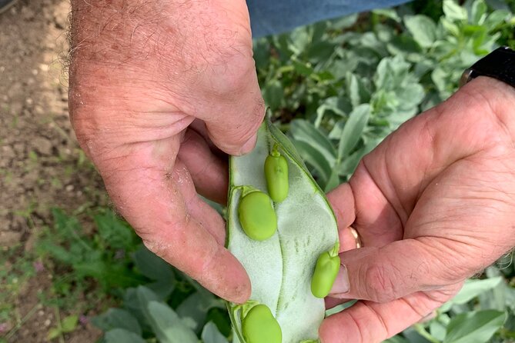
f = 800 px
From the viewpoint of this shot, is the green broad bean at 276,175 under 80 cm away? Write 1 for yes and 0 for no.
1

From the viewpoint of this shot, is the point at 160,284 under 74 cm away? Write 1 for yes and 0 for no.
1

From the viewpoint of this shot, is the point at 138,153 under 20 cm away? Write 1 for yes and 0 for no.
0

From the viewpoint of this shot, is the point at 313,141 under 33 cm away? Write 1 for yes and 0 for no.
0

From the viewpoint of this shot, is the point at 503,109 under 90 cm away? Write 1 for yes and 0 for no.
1

